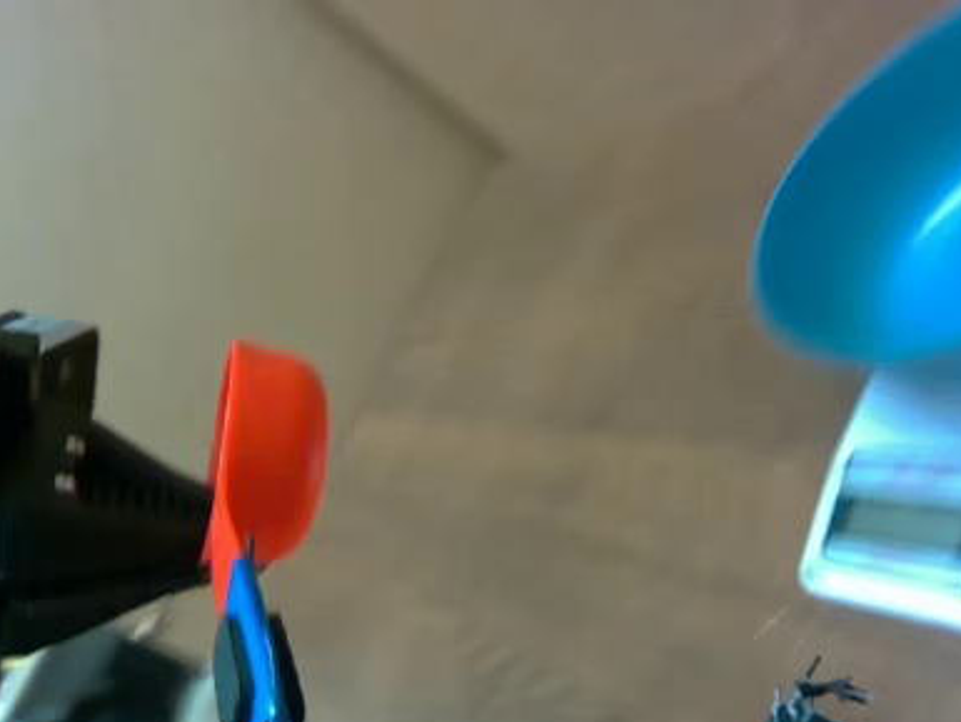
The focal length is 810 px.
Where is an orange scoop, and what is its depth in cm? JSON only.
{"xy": [260, 463], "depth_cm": 21.0}
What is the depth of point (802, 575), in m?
0.375
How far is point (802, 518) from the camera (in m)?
0.390
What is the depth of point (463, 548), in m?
0.651
